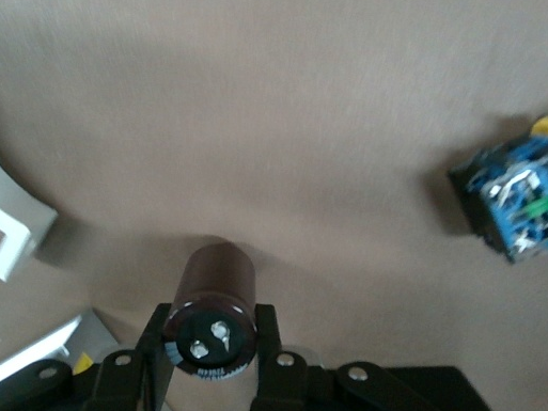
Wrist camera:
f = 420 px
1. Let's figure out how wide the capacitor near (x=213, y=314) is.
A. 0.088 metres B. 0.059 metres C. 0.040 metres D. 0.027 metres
D
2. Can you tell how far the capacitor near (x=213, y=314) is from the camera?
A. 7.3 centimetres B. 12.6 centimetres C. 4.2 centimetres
B
